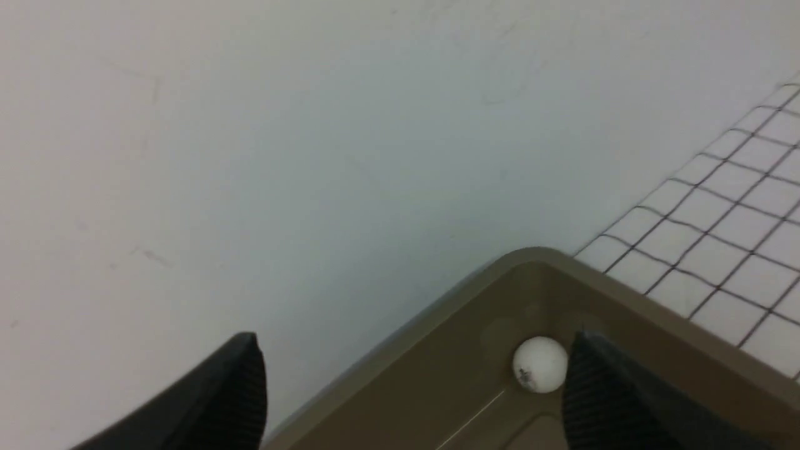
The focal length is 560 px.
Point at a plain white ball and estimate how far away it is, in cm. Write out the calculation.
Position in the image: (540, 355)
Opposite edges: (536, 392), (543, 336)
Size in the image = √((543 - 536)² + (392 - 336)²) = 56 px
True size ≈ 4.1 cm
Distance = focal length × true size / size in the image = 560 × 4.1 / 56 = 41.0 cm
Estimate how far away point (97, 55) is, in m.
0.244
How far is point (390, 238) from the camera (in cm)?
38.3
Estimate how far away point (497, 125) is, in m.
0.397
